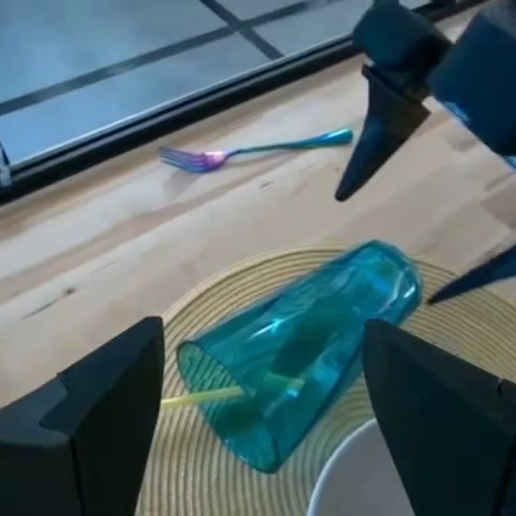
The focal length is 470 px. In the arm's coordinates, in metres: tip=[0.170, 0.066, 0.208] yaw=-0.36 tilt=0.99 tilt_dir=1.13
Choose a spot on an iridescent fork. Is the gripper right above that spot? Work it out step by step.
Iridescent fork: at (255, 151)
Going straight down, the gripper lands at: (202, 506)
Gap right in the image: about 0.043 m
Gap up in the image: about 0.324 m
Image right, in the arm's axes = (cos(yaw), sin(yaw)) = (cos(-0.36), sin(-0.36)) = (0.936, -0.352)
Image up, in the arm's axes = (-sin(yaw), cos(yaw)) = (0.352, 0.936)
Move = gap right * image right + gap up * image up = 0.043 * (0.936, -0.352) + 0.324 * (0.352, 0.936) = (0.154, 0.288) m
Target = tip + move = (0.170, 0.066) + (0.154, 0.288) = (0.324, 0.354) m
Length of the move = sqrt(0.154^2 + 0.288^2) = 0.327 m
Lined up (within 0.02 m)? 0.327 >= 0.02, so no
